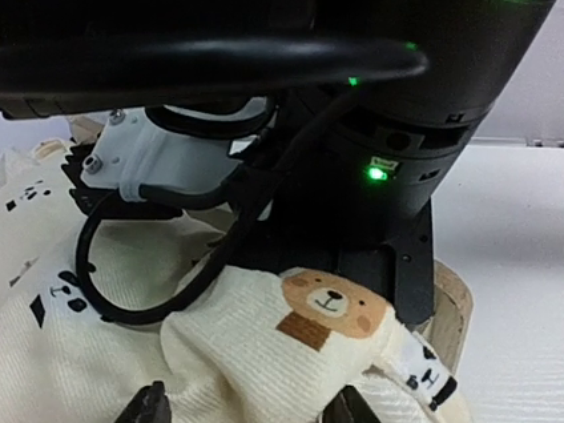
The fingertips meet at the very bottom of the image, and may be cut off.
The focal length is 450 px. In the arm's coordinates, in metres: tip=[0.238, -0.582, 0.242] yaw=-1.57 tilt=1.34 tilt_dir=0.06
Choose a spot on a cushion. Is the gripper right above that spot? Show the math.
Cushion: at (277, 370)
Where the gripper would land: (249, 410)
Gap right in the image ~ 0.008 m
Gap up in the image ~ 0.007 m
Image right, in the arm's axes = (cos(yaw), sin(yaw)) = (cos(-1.57), sin(-1.57)) = (0.001, -1.000)
Image up, in the arm's axes = (-sin(yaw), cos(yaw)) = (1.000, 0.001)
Move = gap right * image right + gap up * image up = 0.008 * (0.001, -1.000) + 0.007 * (1.000, 0.001) = (0.007, -0.008) m
Goal = tip + move = (0.238, -0.582) + (0.007, -0.008) = (0.245, -0.590) m
Length of the move = sqrt(0.007**2 + (-0.008)**2) = 0.011 m
Lined up (within 0.02 m)? 0.011 < 0.02, so yes
